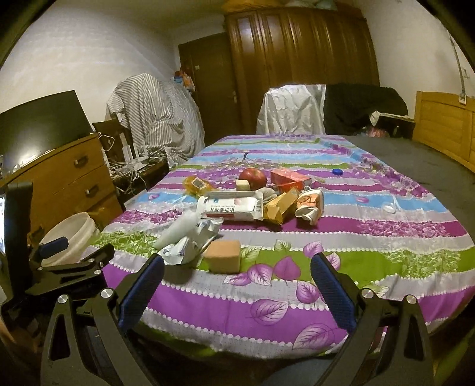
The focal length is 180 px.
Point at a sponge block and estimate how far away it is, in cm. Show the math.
Location: (223, 255)
Edges: (202, 255), (240, 257)
Size in the image = √((240 − 202)² + (257 − 255)²) = 38 px
Actual size ≈ 5.2 cm
Distance from the camera = focal length × actual size ÷ size in the image = 180 × 5.2 ÷ 38 = 24.6 cm
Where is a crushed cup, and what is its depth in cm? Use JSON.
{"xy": [310, 205], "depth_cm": 32.2}
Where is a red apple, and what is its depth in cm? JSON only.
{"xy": [253, 177], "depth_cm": 47.9}
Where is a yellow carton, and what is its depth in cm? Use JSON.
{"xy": [280, 206], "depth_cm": 34.4}
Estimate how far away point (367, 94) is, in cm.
127.6
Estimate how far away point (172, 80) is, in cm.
204.3
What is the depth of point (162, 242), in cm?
30.3
